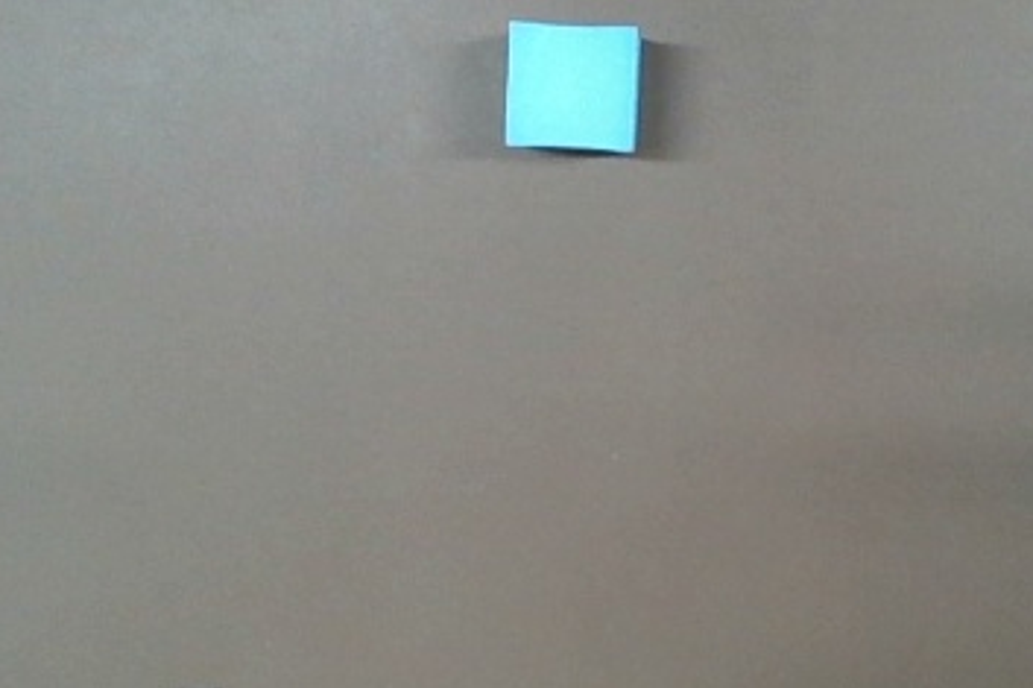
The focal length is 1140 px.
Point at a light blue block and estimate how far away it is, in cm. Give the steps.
Pixel: (572, 74)
Endpoints: (507, 84), (635, 91)
Size in the image = √((635 − 507)² + (91 − 84)²) = 128 px
True size ≈ 6.2 cm
Depth = focal length × true size ÷ size in the image = 1140 × 6.2 ÷ 128 = 55.2 cm
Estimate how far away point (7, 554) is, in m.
0.65
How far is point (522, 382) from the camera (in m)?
0.63
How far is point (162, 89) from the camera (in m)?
0.61
